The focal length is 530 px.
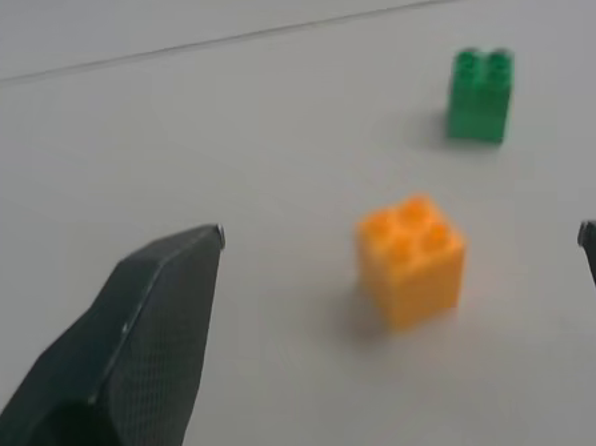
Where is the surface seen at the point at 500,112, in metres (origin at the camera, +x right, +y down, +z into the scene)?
(0.097, -0.053, 0.242)

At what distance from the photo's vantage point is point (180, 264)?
80 millimetres

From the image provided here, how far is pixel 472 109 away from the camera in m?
0.246

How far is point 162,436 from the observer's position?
71 mm

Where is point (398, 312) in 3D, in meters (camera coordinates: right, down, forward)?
(0.035, 0.031, 0.183)

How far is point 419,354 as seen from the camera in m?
0.181

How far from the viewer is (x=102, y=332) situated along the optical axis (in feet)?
0.210

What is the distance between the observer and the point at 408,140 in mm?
259

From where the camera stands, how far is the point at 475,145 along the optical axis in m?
0.249

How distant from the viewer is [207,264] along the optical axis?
0.304ft

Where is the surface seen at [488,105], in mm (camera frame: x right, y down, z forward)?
(91, -56, 243)

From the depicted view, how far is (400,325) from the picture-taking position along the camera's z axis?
0.187m
